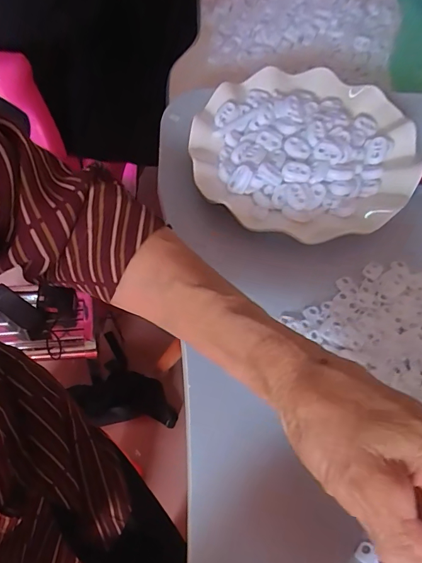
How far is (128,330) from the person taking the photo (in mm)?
999

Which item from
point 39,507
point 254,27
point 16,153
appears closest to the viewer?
point 16,153

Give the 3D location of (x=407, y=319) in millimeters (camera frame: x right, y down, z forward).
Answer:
(136, 34, 323)

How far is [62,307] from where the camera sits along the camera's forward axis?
2.818ft

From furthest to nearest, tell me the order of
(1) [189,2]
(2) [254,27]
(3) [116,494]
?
(1) [189,2], (2) [254,27], (3) [116,494]

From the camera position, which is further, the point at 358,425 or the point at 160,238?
the point at 160,238

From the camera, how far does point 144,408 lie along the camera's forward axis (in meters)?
0.931

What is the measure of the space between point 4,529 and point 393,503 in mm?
253

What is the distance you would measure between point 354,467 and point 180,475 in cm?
81.5

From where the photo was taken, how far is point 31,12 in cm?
99.7

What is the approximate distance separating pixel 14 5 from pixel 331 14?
2.540 ft

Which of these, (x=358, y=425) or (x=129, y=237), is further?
(x=129, y=237)

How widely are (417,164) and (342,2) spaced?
319mm

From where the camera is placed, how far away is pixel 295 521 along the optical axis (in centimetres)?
24.7

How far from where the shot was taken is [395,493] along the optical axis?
159 millimetres

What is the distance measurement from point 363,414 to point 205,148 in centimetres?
27.5

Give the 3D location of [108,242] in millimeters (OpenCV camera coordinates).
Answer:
(-70, -22, 271)

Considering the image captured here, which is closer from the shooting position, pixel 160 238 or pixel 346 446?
pixel 346 446

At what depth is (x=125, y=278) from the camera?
0.261 metres

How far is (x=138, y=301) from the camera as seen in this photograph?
0.263 metres

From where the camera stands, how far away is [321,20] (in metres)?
0.604

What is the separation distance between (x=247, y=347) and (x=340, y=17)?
527 millimetres

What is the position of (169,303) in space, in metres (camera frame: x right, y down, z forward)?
(-0.027, 0.016, 0.246)
